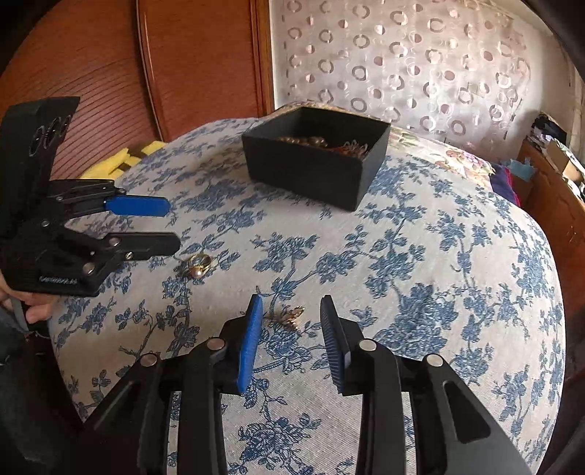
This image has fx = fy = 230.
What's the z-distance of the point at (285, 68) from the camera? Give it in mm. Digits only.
1743

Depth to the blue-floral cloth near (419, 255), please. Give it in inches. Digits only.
6.6

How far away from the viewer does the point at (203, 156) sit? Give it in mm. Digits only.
308

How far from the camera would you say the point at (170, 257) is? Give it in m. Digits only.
0.179

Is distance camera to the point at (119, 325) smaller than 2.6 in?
No.

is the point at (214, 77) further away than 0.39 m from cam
Yes.

